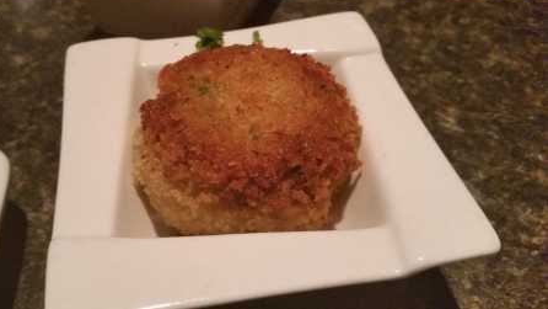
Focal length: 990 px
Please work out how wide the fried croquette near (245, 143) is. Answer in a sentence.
In reality, the fried croquette near (245, 143) is 6.8 centimeters wide.

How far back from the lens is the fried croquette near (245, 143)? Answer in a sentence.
The fried croquette near (245, 143) appears at a camera distance of 29.2 centimeters.

